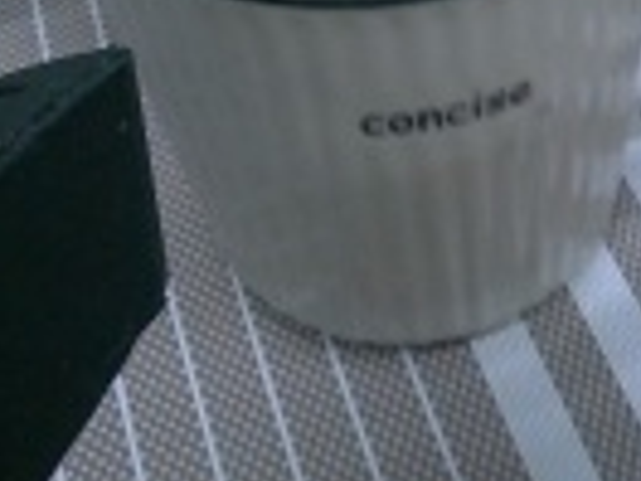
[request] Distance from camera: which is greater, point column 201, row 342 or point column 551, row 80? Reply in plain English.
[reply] Probably point column 201, row 342.
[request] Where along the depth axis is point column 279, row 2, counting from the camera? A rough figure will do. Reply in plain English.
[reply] Roughly 140 mm.
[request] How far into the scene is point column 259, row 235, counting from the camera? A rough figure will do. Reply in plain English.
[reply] Depth: 190 mm.
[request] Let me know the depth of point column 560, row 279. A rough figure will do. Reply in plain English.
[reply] Depth: 207 mm.
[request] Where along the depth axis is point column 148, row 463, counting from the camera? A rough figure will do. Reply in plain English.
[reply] I'd estimate 208 mm.
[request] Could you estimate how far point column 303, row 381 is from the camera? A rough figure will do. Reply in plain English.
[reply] It's 211 mm away.
